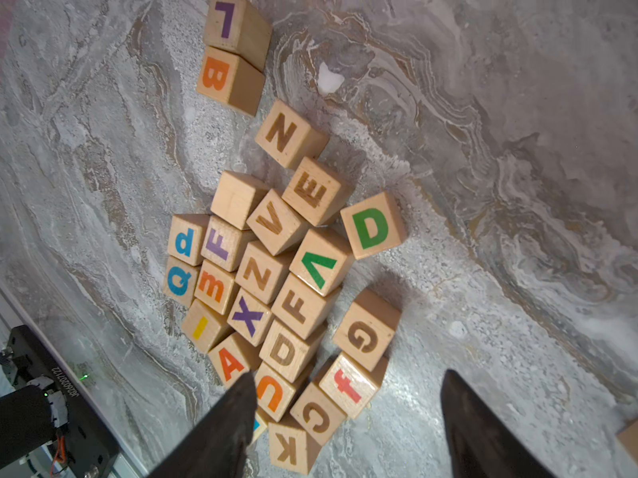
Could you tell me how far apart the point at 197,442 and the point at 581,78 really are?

Around 8.6in.

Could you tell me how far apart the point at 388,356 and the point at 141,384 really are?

Around 10.2in.

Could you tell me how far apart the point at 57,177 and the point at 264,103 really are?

Around 10.6in.

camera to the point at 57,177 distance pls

Around 12.6in.

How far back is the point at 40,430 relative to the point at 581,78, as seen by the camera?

Around 7.6in.

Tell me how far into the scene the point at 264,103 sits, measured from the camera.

Around 8.1in.

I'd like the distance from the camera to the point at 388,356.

Around 7.2in.

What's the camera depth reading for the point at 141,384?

Around 11.5in.

